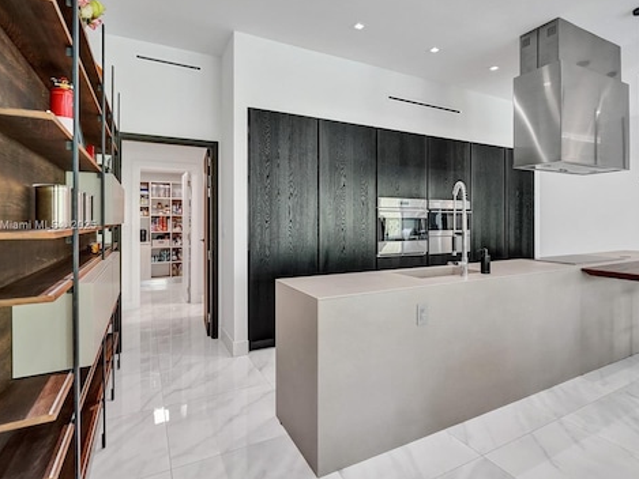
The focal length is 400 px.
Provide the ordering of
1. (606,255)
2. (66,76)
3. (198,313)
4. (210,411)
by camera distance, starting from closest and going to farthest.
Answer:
1. (66,76)
2. (210,411)
3. (606,255)
4. (198,313)

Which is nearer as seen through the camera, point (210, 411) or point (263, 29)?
point (210, 411)

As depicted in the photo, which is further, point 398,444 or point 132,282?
point 132,282

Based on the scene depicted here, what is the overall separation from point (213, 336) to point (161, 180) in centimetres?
615

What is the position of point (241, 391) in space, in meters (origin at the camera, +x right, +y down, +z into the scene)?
(-0.56, 1.13, 3.10)

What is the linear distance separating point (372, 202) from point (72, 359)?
3.43m

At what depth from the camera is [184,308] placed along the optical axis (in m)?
6.13

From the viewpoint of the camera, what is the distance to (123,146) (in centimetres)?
612

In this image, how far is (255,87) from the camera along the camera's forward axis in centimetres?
395

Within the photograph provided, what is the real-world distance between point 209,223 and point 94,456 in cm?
285

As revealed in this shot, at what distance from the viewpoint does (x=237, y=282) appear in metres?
3.87

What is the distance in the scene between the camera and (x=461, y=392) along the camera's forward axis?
7.89ft

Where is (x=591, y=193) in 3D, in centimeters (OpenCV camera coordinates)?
(474, -79, 644)

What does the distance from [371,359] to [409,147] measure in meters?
3.20

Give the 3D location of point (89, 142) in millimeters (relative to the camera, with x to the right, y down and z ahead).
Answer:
(-1572, -679, 2902)

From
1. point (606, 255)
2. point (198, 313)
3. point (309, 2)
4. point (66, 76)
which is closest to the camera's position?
point (66, 76)

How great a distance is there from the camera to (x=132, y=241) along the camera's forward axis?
19.8 feet

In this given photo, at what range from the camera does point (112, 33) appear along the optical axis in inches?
157

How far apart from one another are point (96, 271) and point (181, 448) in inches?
45.2

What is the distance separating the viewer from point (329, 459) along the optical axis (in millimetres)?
2037

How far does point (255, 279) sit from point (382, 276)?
5.55 feet

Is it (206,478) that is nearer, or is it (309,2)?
(206,478)

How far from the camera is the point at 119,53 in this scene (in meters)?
4.08
